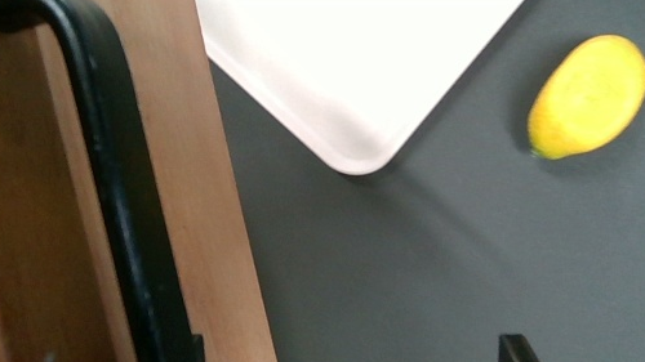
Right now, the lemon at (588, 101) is 8.6 inches from the gripper tips.
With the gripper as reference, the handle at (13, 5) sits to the left.
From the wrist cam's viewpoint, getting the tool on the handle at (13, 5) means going up.
